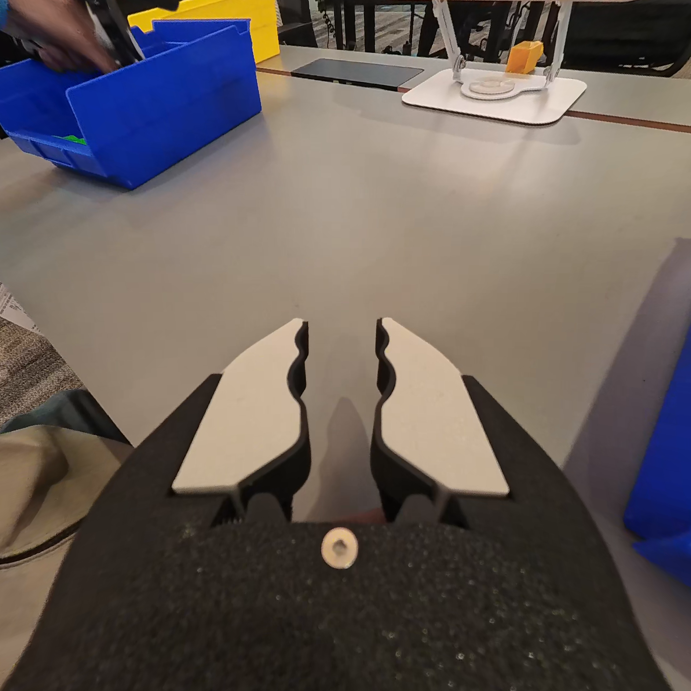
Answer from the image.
Could you figure out which of the yellow bin at (264, 27) and point (308, 98) is farther away? Tell me briefly. Probably the yellow bin at (264, 27).
Distance of the yellow bin at (264, 27) relative to the flat black slab at (357, 73) in inches? Tell me briefly. About 10.5 inches.
Quick one: depth of the flat black slab at (357, 73) in inches? Tell me briefly. Estimated at 21.8 inches.
Tell me how far into the scene point (250, 398) sits, measured from the camera. Use inches. Tell me briefly. Roughly 3.3 inches from the viewpoint.
distance from camera to the white stand at (494, 94) in inches? Tell me briefly. It's about 16.5 inches away.
Depth to the grey table at (372, 220), please. Use inches. Tell me briefly. 11.6 inches from the camera.
Estimate the distance from the camera to point (554, 171). Use inches. Tell me briefly. Its depth is about 12.3 inches.
